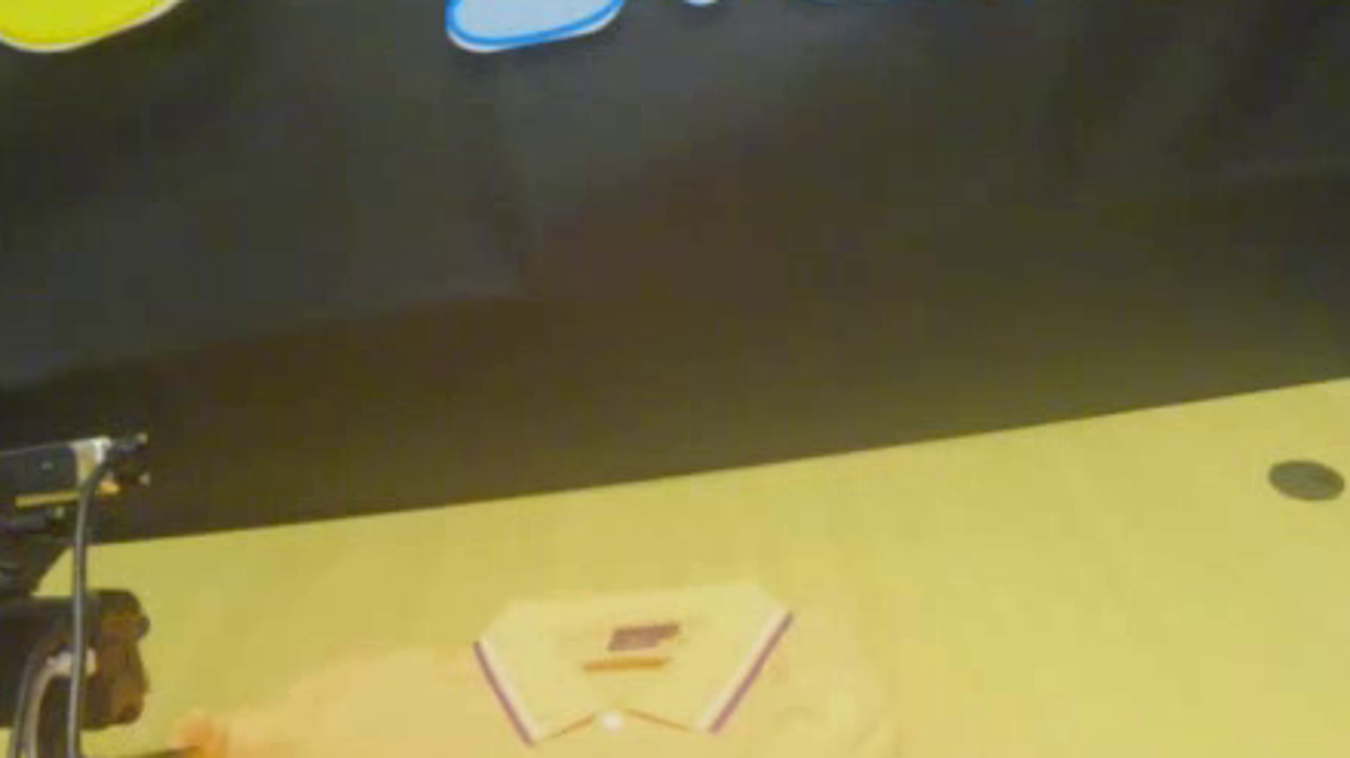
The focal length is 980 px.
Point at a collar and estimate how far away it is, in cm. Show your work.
Pixel: (590, 658)
Endpoints: (488, 678), (773, 653)
Size in the image = sqrt((773 - 488)^2 + (678 - 653)^2) = 286 px
Physical size ≈ 15.6 cm
Depth = focal length * physical size / size in the image = 980 * 15.6 / 286 = 53.5 cm
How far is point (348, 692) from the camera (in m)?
0.497
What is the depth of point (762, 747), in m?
0.441
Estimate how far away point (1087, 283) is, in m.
0.654
